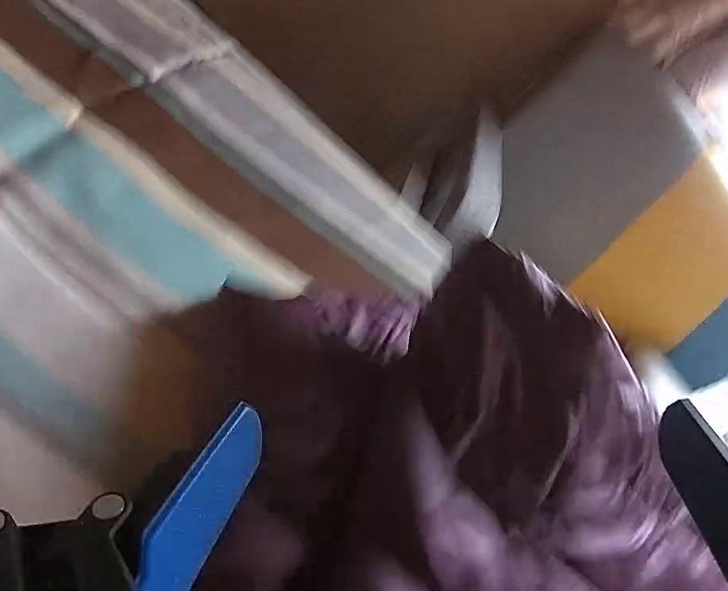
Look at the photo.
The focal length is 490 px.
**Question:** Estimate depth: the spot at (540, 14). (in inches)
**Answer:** 40 inches

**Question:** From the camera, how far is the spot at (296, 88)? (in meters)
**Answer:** 1.31 meters

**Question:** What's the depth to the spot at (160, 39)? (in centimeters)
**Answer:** 29 centimeters

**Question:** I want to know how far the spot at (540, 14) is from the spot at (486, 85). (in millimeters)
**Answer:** 241 millimeters

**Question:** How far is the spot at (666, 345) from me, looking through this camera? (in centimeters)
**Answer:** 107 centimeters

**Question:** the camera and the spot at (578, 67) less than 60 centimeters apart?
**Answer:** no

